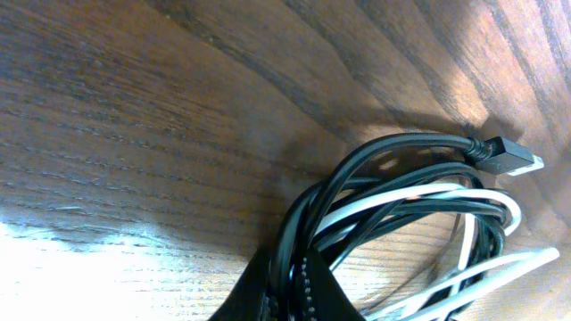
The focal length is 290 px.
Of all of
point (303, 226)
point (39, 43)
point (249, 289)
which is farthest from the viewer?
point (303, 226)

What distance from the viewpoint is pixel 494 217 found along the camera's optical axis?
0.413 ft

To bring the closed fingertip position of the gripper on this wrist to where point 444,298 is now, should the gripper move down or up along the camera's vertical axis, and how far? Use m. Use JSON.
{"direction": "down", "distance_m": 0.044}

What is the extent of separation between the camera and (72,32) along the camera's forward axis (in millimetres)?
46

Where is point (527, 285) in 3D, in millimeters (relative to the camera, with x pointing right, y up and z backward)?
(256, -133, -306)

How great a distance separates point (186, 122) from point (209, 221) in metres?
0.030

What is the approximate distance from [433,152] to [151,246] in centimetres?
9.8

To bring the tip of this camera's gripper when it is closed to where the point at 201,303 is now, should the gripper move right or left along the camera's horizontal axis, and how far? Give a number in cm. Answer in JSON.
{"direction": "left", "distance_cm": 2.8}

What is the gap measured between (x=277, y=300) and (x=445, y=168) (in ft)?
0.243

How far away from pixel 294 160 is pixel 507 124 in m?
0.096

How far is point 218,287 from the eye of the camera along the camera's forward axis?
9.5cm

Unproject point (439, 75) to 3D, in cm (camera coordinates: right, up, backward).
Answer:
(4.5, 2.6, -8.6)

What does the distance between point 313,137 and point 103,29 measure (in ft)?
0.167

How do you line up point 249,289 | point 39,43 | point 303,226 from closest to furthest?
1. point 39,43
2. point 249,289
3. point 303,226

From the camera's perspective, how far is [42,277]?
0.220 ft

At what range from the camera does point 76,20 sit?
0.150 feet

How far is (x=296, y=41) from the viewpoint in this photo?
0.063m

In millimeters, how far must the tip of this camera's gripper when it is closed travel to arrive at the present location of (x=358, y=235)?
26

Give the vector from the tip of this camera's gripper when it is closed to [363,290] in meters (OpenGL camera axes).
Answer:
(0.038, -0.029, -0.045)

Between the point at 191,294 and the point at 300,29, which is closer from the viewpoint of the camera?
the point at 300,29

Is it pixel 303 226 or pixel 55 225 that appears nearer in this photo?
pixel 55 225

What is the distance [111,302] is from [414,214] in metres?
0.103

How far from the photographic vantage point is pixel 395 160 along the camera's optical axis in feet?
0.324

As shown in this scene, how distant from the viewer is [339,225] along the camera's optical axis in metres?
0.094

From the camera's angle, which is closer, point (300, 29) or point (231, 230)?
point (300, 29)

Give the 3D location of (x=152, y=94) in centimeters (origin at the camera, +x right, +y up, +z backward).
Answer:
(-2.6, 1.3, -5.6)

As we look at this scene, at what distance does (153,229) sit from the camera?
73 mm
